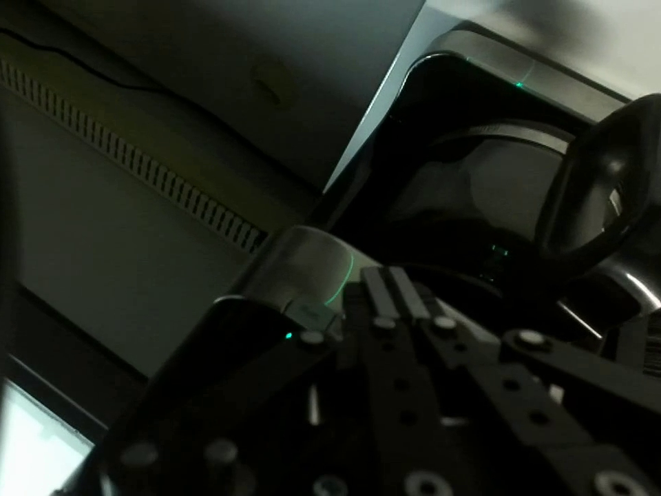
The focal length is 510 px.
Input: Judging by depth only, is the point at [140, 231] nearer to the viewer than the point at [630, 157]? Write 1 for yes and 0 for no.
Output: 0
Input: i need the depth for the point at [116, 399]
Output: ~50.7 cm
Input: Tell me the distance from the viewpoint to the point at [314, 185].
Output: ~71.5 cm
